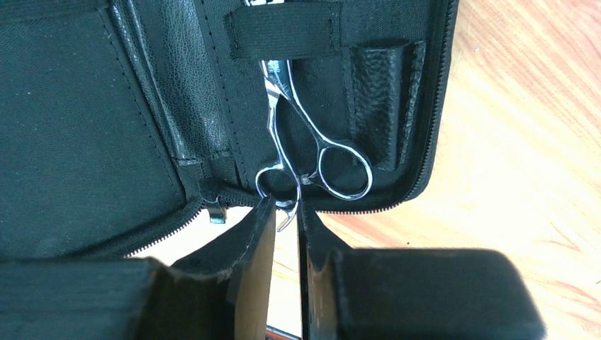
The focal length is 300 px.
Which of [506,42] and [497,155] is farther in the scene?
[497,155]

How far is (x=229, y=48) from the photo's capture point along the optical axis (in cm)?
11.7

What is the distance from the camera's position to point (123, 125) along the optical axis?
0.415 feet

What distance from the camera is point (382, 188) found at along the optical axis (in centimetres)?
14.6

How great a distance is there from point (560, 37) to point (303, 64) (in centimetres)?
10.2

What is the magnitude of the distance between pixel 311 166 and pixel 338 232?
5.6 centimetres

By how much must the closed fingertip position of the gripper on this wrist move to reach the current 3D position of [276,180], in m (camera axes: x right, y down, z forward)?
(-0.004, -0.012, 0.001)

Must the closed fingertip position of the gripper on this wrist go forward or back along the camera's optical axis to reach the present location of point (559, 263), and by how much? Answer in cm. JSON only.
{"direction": "forward", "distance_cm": 4.3}

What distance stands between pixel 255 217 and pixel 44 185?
94mm

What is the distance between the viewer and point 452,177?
0.157 m

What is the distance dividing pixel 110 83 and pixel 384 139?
0.111 m

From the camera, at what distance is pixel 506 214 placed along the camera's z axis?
0.171m

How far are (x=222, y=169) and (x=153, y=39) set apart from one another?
0.207 ft

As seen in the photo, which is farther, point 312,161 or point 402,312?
point 312,161

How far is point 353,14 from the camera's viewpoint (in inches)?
4.13

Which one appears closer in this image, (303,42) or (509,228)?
(303,42)

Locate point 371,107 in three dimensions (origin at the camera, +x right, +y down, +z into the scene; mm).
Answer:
(29, -24, 119)

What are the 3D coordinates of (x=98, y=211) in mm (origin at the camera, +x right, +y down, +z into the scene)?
(-93, 20, 141)

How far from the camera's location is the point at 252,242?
89 mm

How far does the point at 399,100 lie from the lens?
115 mm

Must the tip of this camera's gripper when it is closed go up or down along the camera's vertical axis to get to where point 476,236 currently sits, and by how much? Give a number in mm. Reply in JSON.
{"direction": "down", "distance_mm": 23}

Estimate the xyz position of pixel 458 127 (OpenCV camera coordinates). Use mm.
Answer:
(75, -19, 141)

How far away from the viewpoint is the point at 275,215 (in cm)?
14.2

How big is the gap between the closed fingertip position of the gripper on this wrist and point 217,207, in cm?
3.9

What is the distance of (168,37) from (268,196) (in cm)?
8.1

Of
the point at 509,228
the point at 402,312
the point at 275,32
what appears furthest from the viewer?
the point at 509,228

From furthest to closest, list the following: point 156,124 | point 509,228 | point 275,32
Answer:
point 509,228
point 156,124
point 275,32
